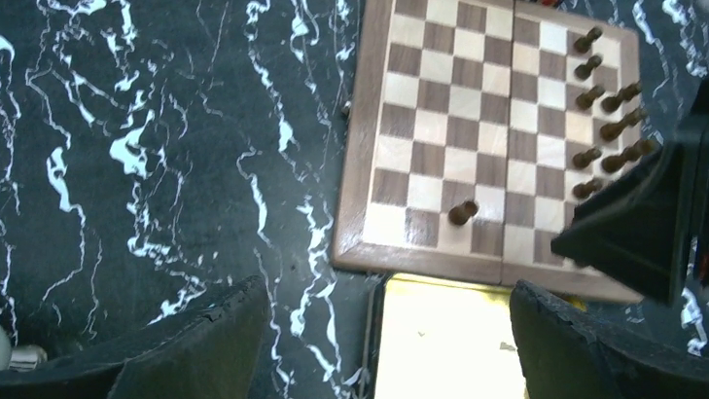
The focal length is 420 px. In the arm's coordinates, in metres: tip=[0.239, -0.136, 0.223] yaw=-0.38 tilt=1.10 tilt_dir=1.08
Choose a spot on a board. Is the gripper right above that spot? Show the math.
Board: pixel (445, 116)
Where the gripper would land: (336, 311)
Error right in the picture: about 0.090 m
Error up in the picture: about 0.172 m
Picture right, in the arm's axes = (cos(yaw), sin(yaw)) = (cos(-0.38), sin(-0.38)) = (0.929, -0.371)
Picture up, in the arm's axes = (-sin(yaw), cos(yaw)) = (0.371, 0.929)
Move = error right * picture right + error up * picture up = 0.090 * (0.929, -0.371) + 0.172 * (0.371, 0.929) = (0.147, 0.126) m
Goal = tip + move = (0.239, -0.136) + (0.147, 0.126) = (0.386, -0.010) m
Length of the move = sqrt(0.147^2 + 0.126^2) = 0.194 m
Lined up (within 0.02 m)? 0.194 >= 0.02, so no
